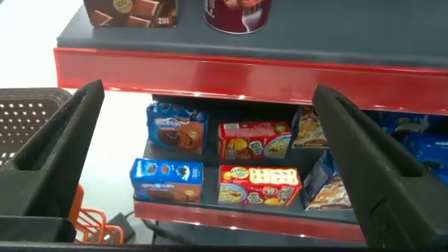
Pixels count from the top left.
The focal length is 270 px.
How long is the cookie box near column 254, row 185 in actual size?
151 millimetres
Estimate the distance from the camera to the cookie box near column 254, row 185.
508 millimetres
